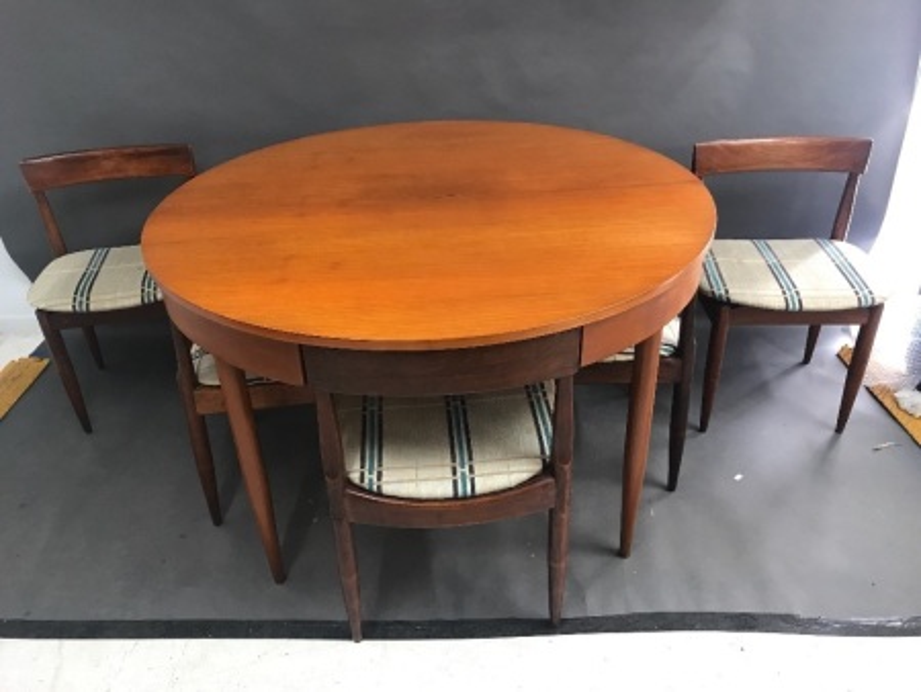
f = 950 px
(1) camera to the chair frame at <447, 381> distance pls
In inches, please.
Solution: Approximately 65.0in
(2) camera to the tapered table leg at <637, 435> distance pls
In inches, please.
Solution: Approximately 79.2in
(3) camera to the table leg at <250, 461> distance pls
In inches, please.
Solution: Approximately 78.6in
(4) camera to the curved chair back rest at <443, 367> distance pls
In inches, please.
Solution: Approximately 64.2in
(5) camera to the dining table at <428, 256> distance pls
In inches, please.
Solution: Approximately 70.8in
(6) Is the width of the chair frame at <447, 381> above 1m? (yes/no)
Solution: No
